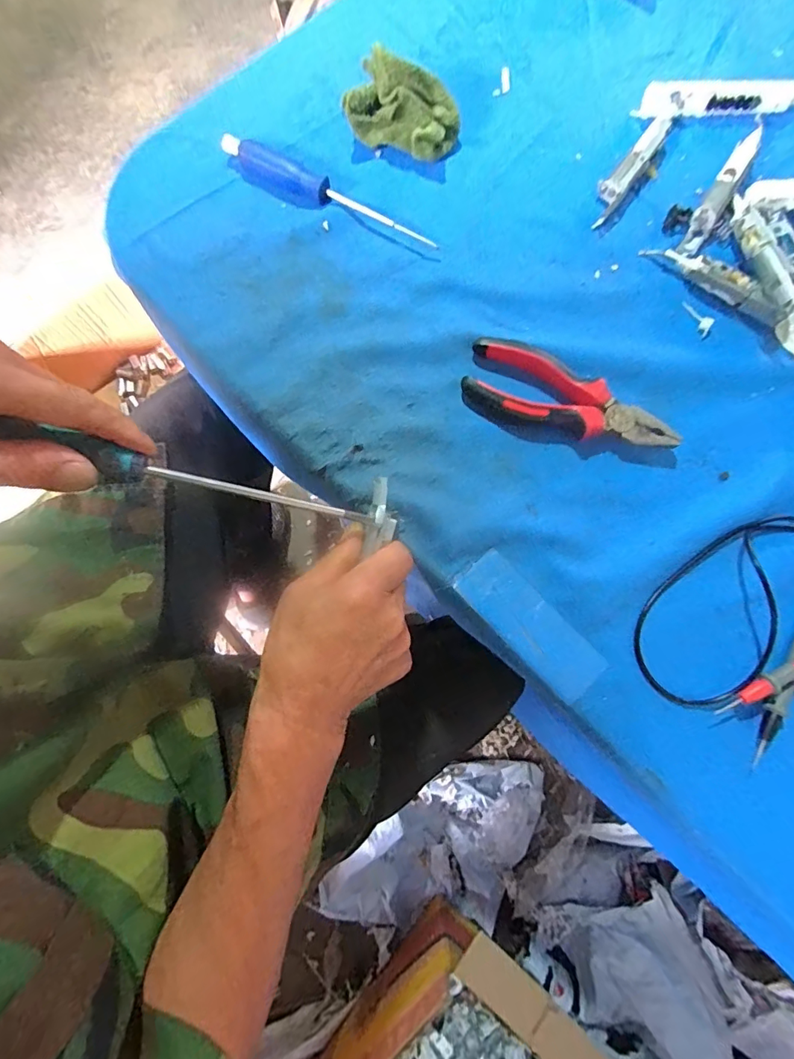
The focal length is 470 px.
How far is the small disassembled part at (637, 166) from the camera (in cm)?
38.8
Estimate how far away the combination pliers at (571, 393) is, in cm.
34.5
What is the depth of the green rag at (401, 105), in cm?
37.4
